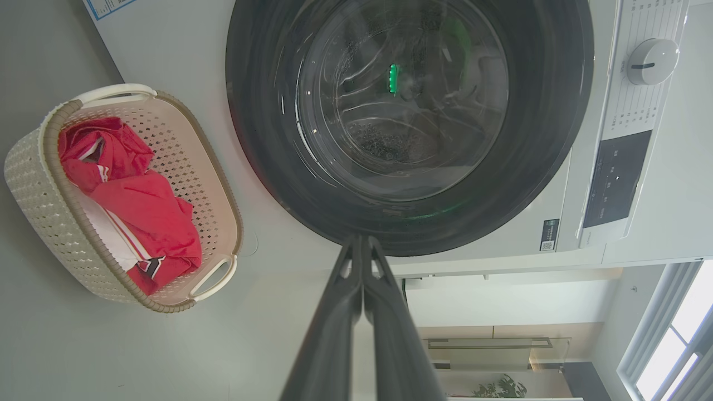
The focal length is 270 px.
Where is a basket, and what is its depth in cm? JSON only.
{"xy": [162, 121], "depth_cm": 38.6}
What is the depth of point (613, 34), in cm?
32.7
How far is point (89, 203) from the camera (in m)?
0.318
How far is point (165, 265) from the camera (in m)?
0.403
